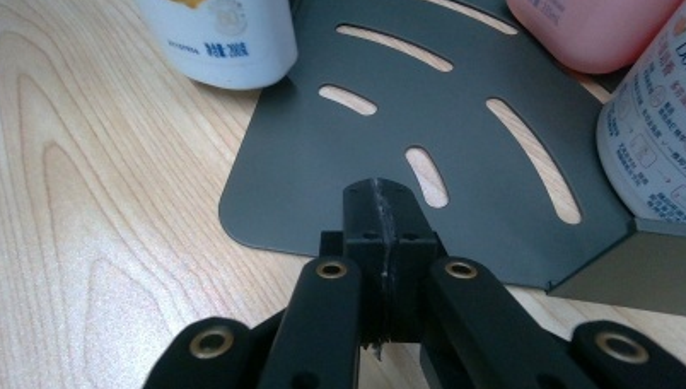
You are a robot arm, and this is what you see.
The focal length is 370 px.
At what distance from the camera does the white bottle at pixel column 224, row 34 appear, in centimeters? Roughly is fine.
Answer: About 11 centimeters
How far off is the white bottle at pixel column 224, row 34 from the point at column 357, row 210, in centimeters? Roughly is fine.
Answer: About 7 centimeters
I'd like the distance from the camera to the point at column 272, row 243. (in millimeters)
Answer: About 114 millimeters
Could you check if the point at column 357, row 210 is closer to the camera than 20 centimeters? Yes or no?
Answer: Yes
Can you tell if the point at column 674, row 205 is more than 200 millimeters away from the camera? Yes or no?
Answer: No
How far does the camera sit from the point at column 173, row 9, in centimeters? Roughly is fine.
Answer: About 11 centimeters
